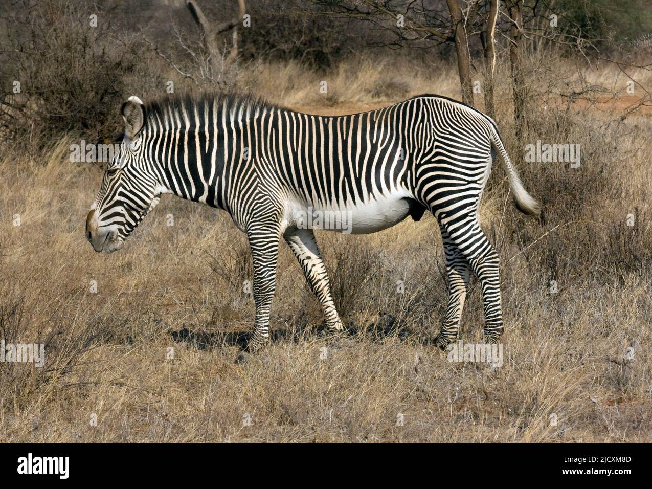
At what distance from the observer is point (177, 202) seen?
17.5 meters

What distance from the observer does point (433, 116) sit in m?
9.73

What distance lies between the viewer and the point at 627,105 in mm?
25428

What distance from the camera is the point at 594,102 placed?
14386 millimetres

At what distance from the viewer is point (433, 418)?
832 cm

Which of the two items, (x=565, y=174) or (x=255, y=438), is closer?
(x=255, y=438)

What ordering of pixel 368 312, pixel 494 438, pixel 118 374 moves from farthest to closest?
pixel 368 312 → pixel 118 374 → pixel 494 438

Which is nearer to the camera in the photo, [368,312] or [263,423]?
[263,423]

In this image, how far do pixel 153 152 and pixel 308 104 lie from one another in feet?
64.6

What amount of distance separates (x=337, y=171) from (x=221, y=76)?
54.9 feet

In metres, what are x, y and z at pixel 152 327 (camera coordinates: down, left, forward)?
(0.61, 1.28, 10.82)

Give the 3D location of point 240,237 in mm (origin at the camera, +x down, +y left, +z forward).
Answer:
(-70, 868, 14858)

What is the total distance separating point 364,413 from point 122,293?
4.94m

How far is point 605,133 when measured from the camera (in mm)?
14855

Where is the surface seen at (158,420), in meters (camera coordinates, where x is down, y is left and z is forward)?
(0.97, 0.93, 8.13)

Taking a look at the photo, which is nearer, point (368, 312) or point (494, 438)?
point (494, 438)

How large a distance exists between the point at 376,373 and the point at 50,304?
3.05 m

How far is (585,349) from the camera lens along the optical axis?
974 centimetres

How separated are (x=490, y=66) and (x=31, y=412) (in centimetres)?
772

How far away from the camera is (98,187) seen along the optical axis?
61.6 ft

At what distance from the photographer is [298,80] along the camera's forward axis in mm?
32874

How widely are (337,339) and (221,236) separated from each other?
491cm

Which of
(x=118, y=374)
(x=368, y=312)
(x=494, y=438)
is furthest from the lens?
(x=368, y=312)
